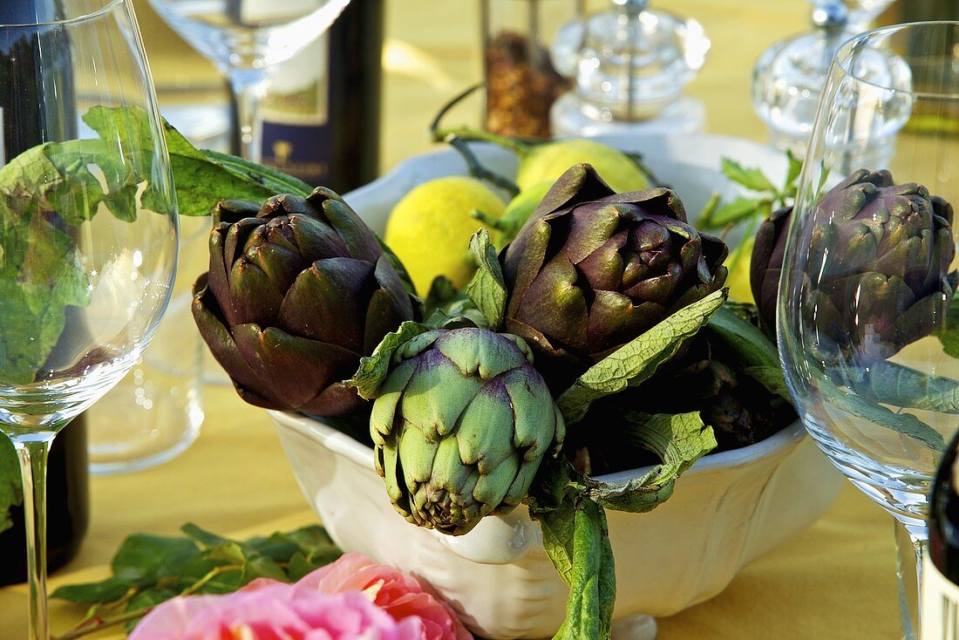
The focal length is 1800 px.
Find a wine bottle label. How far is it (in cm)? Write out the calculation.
Location: (300, 116)
Endpoints: (296, 175), (309, 45)
Size in the image = sqrt((309 - 296)^2 + (175 - 45)^2) = 131 px
Real size ≈ 9.0 cm
Depth = focal length * real size / size in the image = 1800 * 9.0 / 131 = 123.7 cm
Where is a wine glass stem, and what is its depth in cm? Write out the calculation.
Location: (248, 108)
Endpoints: (247, 69), (252, 161)
Size in the image = sqrt((252 - 247)^2 + (161 - 69)^2) = 92 px
Real size ≈ 5.4 cm
Depth = focal length * real size / size in the image = 1800 * 5.4 / 92 = 105.7 cm
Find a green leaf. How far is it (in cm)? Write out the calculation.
Location: (636, 358)
Endpoints: (562, 411), (725, 295)
Size in the image = sqrt((725 - 562)^2 + (411 - 295)^2) = 200 px
Real size ≈ 7.1 cm
Depth = focal length * real size / size in the image = 1800 * 7.1 / 200 = 63.9 cm
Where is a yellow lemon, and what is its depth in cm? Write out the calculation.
Location: (575, 154)
Endpoints: (520, 160), (642, 172)
Size in the image = sqrt((642 - 520)^2 + (172 - 160)^2) = 123 px
Real size ≈ 5.8 cm
Depth = focal length * real size / size in the image = 1800 * 5.8 / 123 = 84.9 cm
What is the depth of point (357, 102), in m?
1.243
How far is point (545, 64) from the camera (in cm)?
135.2
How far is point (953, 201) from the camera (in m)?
0.639
